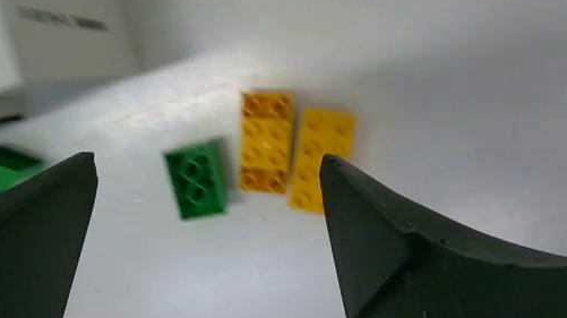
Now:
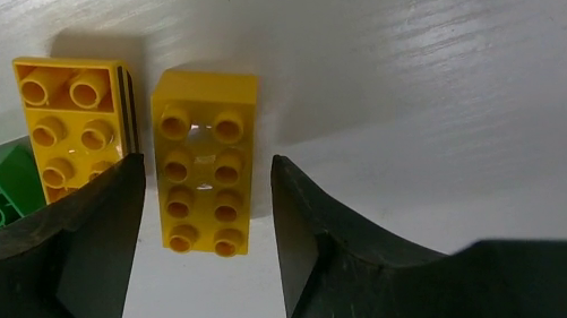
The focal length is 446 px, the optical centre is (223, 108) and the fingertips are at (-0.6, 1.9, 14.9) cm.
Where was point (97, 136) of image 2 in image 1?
[278, 133]
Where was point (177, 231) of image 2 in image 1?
[298, 196]
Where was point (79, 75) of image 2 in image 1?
[276, 101]
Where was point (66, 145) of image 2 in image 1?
[260, 137]
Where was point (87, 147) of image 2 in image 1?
[271, 139]
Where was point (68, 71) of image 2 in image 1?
[269, 98]
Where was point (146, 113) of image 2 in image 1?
[298, 125]
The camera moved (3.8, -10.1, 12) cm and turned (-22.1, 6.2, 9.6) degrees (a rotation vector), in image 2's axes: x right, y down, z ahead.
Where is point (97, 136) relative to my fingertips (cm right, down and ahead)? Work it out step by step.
Same point in image 1: (278, 133)
Lens distortion: small
Without the rotation = (278, 133) rotated by (22.1, -6.2, -9.6) degrees = (219, -50)
Parallax in y = -50 - 136 = -186 px
Pixels from centre = -50 - 108 = -158 px
Depth = (focal length · move down - pixels from centre · move ahead) / parallax = (446 · (-10.1) - (-158) · 12) / (-186) = (-4504.6 - (-1896)) / (-186) = -2608.6 / (-186) = 14.0 cm
Right of the camera = (x - centre x) · depth / focal length = (97 - 223) · 14.0 / 446 = -4.0 cm
Down from the camera = (y - centre y) · depth / focal length = (136 - 108) · 14.0 / 446 = 0.9 cm
From the fingertips = (right, down, depth) - fingertips = (-4.0, 0.9, 14.0) - (-0.6, 1.9, 14.9) = (-3.4, -1.0, -0.9) cm
Would closing now pinch that exact spot? maybe
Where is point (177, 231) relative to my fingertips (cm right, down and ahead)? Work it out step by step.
Same point in image 1: (298, 196)
Lens distortion: small
Without the rotation = (298, 196) rotated by (22.1, -6.2, -9.6) degrees = (248, 13)
Parallax in y = 13 - 231 = -218 px
Pixels from centre = 13 - 108 = -95 px
Depth = (focal length · move down - pixels from centre · move ahead) / parallax = (446 · (-10.1) - (-95) · 12) / (-218) = (-4504.6 - (-1140)) / (-218) = -3364.6 / (-218) = 15.4 cm
Right of the camera = (x - centre x) · depth / focal length = (177 - 223) · 15.4 / 446 = -1.6 cm
Down from the camera = (y - centre y) · depth / focal length = (231 - 108) · 15.4 / 446 = 4.2 cm
From the fingertips = (right, down, depth) - fingertips = (-1.6, 4.2, 15.4) - (-0.6, 1.9, 14.9) = (-1.0, 2.3, 0.5) cm
Would closing now pinch that exact spot? no
